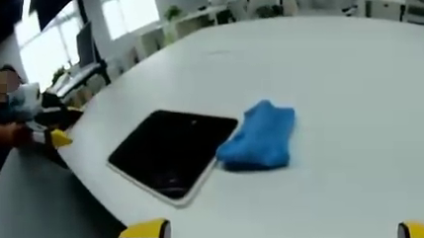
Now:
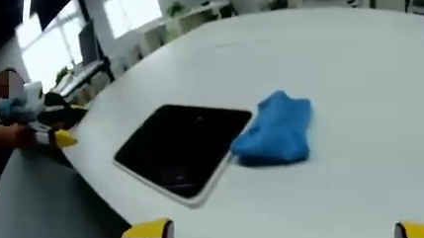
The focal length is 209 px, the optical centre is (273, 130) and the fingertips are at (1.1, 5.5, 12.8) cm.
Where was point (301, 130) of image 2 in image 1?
[284, 138]
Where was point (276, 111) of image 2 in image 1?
[261, 120]
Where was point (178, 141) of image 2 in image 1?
[169, 146]
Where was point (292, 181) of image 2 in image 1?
[275, 186]
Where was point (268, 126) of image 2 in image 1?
[253, 134]
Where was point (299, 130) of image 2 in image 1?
[282, 138]
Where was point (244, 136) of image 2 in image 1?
[229, 143]
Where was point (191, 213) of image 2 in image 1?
[179, 215]
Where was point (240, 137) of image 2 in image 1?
[226, 144]
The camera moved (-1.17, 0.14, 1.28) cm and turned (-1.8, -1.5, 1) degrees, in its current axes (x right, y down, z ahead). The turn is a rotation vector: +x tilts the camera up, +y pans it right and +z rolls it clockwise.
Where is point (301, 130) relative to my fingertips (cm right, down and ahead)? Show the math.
Match in image 1: (284, 138)
Lens distortion: too large to triangulate
Depth: about 24.6 cm
Right of the camera = (x - centre x) * depth / focal length = (301 - 273) * 24.6 / 209 = 3.3 cm
Down from the camera = (y - centre y) * depth / focal length = (130 - 130) * 24.6 / 209 = 0.0 cm
From the fingertips = (right, down, depth) - fingertips = (3.3, 0.0, 24.6) - (1.1, 5.5, 12.8) = (2.2, -5.5, 11.8) cm
If I closed now, would that point be between the fingertips? no
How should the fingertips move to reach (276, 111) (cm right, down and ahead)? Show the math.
Match in image 1: (261, 120)
Lens distortion: too large to triangulate
Depth: about 26.3 cm
Right of the camera = (x - centre x) * depth / focal length = (276 - 273) * 26.3 / 209 = 0.4 cm
Down from the camera = (y - centre y) * depth / focal length = (111 - 130) * 26.3 / 209 = -2.4 cm
From the fingertips = (right, down, depth) - fingertips = (0.4, -2.4, 26.3) - (1.1, 5.5, 12.8) = (-0.7, -7.9, 13.5) cm
If I closed now, would that point be between the fingertips? no
